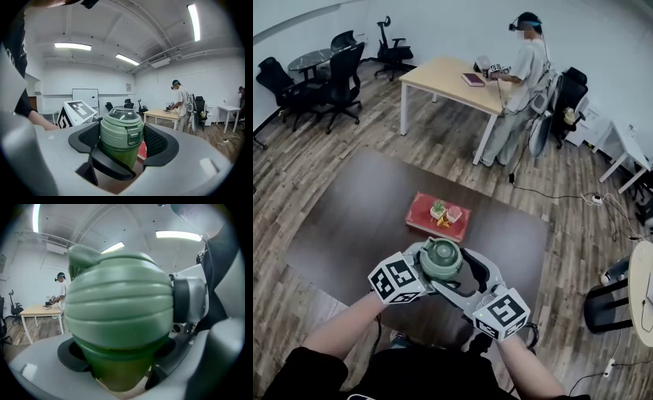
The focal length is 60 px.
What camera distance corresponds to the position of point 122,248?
238.5 cm

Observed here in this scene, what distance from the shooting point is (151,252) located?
7.721 ft

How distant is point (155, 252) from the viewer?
2.243m

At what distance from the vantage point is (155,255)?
247.2cm
